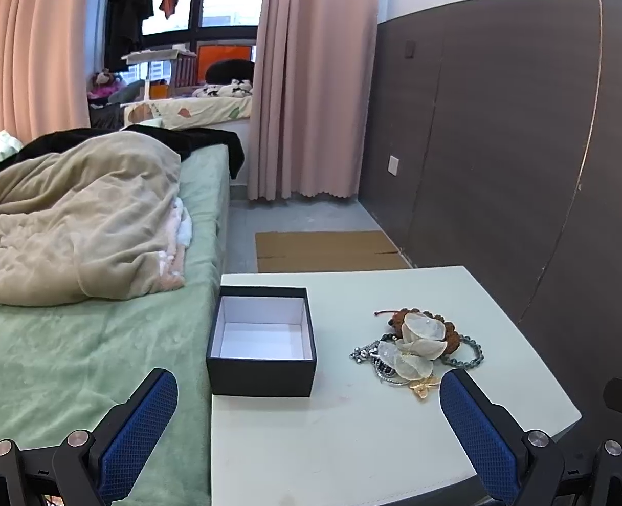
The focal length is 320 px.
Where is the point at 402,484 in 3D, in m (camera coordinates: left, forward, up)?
(-0.084, 0.219, -0.205)

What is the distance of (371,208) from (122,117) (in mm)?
1610

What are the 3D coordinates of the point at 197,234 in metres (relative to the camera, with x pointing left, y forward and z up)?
(0.232, 0.614, 0.040)

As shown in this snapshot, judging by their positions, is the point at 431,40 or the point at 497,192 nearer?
the point at 497,192

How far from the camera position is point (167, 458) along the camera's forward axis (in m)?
0.223

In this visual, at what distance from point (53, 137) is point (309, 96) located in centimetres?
131.6

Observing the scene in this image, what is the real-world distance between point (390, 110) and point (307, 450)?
164.2 cm

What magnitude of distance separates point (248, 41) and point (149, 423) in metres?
2.851

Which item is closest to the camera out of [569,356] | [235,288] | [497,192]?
[235,288]

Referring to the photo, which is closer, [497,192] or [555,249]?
[555,249]

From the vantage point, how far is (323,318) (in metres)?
0.418

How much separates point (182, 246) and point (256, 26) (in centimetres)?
252.6

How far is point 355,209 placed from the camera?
1934 mm

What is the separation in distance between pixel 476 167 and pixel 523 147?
22.3cm

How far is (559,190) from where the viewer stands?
615mm

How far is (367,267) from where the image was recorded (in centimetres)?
138.0

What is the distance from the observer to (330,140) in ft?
5.803

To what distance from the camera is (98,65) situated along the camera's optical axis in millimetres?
1862

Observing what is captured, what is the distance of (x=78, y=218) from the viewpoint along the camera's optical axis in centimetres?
48.5

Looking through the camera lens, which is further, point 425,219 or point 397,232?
point 397,232

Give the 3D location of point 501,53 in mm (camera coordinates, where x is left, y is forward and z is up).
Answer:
(-606, 722, 657)

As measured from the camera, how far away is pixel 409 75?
130.4 cm

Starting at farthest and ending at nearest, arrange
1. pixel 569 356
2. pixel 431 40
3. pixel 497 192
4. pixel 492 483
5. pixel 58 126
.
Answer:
pixel 58 126
pixel 431 40
pixel 497 192
pixel 569 356
pixel 492 483
